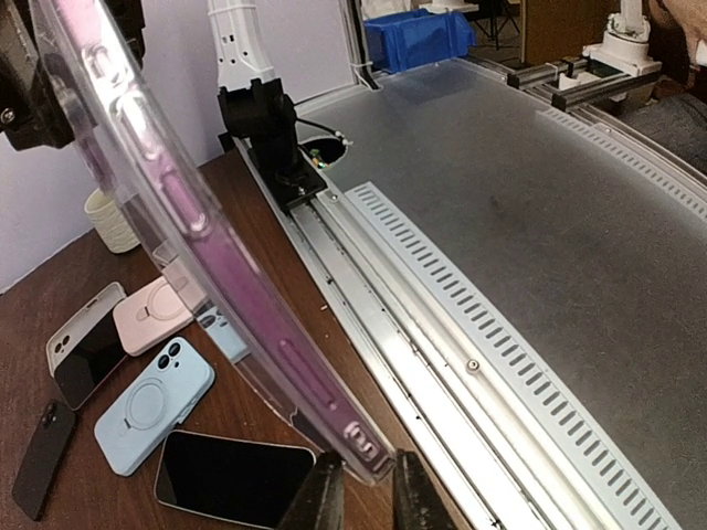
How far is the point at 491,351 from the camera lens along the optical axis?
30.4 cm

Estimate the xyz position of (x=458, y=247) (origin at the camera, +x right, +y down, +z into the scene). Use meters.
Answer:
(0.101, -0.030, 0.383)

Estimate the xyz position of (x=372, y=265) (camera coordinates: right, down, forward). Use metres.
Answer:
(0.010, -0.012, 0.389)

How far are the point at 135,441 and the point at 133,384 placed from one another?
0.214 ft

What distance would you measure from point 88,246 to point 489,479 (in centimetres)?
67.5

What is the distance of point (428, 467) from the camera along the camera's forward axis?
0.841 feet

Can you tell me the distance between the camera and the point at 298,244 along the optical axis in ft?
1.407

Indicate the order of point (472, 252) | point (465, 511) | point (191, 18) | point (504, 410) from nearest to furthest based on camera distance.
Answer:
point (465, 511)
point (504, 410)
point (472, 252)
point (191, 18)

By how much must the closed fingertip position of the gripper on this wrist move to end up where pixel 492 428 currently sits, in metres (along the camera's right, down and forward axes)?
(0.100, 0.066, 0.170)

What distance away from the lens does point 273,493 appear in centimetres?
25.5

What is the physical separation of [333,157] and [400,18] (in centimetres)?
51.3

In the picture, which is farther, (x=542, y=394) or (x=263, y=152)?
(x=263, y=152)

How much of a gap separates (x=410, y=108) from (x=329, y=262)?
35.6cm

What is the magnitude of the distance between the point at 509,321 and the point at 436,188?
20.4cm

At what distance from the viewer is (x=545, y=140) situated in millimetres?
486

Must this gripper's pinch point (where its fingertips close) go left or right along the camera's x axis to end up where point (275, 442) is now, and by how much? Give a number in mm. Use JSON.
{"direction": "left", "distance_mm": 75}

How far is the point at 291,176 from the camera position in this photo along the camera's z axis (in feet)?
1.635

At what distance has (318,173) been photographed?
0.497 metres

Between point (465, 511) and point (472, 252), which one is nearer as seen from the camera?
point (465, 511)

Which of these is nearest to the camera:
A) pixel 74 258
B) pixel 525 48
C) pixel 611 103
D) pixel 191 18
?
pixel 191 18

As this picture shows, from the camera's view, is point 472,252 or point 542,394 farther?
point 472,252

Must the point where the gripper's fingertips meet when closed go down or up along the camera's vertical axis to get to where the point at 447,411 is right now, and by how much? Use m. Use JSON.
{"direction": "down", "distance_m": 0.055}

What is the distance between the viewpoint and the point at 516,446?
0.250m

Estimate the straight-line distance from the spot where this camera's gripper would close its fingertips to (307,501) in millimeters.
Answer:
30

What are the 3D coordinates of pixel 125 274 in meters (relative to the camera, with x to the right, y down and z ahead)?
(-0.340, -0.003, 0.459)

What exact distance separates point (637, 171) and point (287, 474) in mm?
567

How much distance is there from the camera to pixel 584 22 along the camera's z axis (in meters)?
1.897
